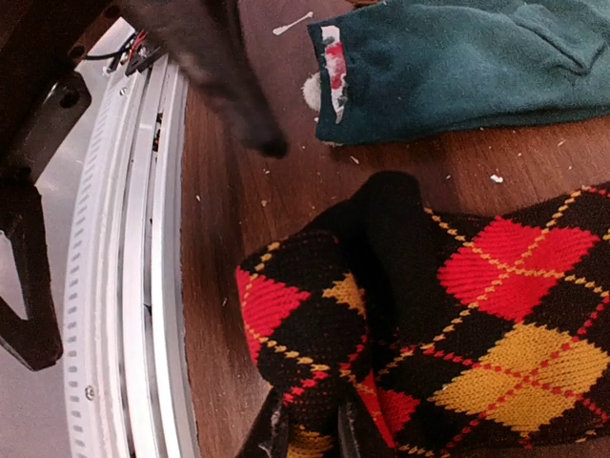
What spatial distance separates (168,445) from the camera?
128 mm

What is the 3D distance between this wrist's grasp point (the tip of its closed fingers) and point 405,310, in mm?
40

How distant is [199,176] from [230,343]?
95 mm

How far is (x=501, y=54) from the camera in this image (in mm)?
108

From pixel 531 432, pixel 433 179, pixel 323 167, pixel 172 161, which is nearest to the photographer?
pixel 531 432

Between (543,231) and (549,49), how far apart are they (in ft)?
0.26

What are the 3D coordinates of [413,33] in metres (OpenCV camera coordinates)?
(0.051, -0.094, 0.134)

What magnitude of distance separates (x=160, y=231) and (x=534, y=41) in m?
0.21

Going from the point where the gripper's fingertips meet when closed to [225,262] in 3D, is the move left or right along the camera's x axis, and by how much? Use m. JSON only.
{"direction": "left", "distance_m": 0.041}

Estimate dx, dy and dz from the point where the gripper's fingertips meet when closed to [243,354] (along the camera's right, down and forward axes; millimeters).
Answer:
(-30, 0, 37)

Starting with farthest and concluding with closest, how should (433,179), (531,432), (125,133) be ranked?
(125,133)
(433,179)
(531,432)

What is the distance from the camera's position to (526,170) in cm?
10.4

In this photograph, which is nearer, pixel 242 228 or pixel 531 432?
pixel 531 432

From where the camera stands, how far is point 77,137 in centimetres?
30.2

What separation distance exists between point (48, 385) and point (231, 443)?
201 mm

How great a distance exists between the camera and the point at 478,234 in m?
0.10

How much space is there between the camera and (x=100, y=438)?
14.6 centimetres

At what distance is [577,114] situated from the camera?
0.313ft

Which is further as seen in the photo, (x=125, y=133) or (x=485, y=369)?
(x=125, y=133)

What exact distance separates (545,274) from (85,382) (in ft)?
0.84

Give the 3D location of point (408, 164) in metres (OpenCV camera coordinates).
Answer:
(0.040, -0.025, 0.126)

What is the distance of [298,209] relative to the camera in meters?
0.14

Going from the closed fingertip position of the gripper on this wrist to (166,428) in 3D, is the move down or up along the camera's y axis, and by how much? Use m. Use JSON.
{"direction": "down", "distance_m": 0.048}

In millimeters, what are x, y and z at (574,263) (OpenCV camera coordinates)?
(80, 11, 75)

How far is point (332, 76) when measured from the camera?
134mm

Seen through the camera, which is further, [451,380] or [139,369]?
[139,369]

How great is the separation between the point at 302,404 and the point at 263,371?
1.7cm
